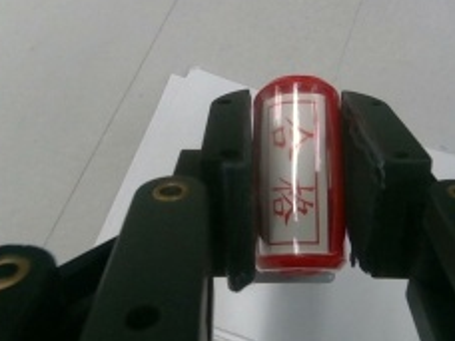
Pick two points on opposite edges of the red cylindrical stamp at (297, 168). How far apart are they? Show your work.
True size ≈ 4.8 cm
Opposite edges: (294, 76), (302, 273)
Size in pixels = √((302 − 294)² + (273 − 76)²) = 197 px
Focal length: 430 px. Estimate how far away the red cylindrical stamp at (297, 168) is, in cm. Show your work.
Depth = focal length × true size ÷ size in pixels = 430 × 4.8 ÷ 197 = 10.5 cm
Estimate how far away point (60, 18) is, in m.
0.216
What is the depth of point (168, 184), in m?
0.082
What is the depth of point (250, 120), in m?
0.103
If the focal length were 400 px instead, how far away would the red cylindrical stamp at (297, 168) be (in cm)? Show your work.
Depth = focal length × true size ÷ size in pixels = 400 × 4.8 ÷ 197 = 9.7 cm
